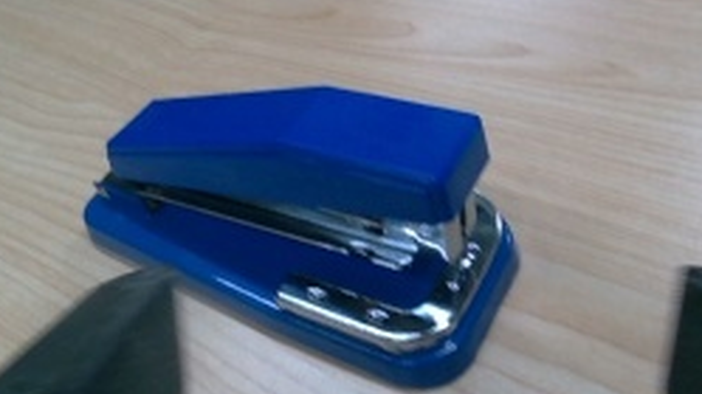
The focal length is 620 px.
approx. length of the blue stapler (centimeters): 11.8
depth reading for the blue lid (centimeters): 13.2
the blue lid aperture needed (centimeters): 2.8
